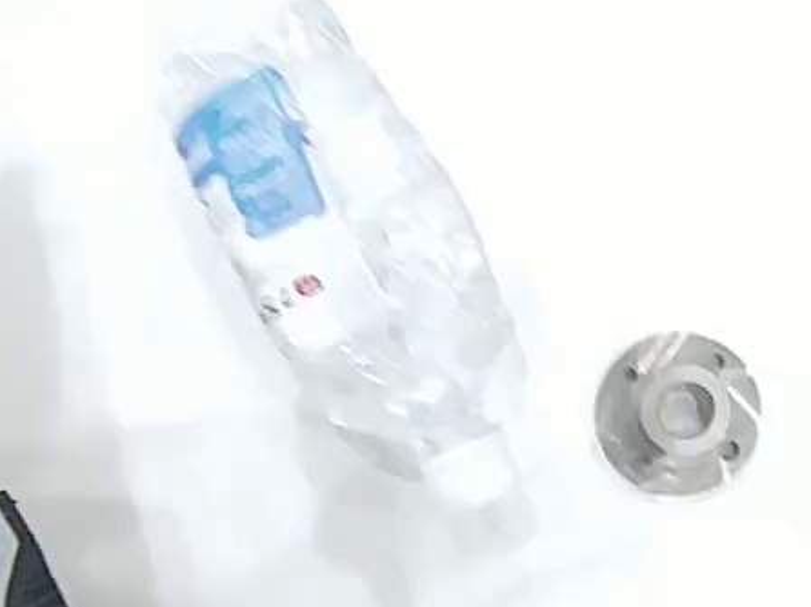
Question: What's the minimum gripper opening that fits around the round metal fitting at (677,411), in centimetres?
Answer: Approx. 5.7 centimetres

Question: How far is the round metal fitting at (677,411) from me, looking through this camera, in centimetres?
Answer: Approx. 30.9 centimetres

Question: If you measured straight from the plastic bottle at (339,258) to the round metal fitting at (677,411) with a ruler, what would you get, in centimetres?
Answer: Approx. 12.6 centimetres

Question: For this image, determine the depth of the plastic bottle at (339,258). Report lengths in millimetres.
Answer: Approx. 275 millimetres

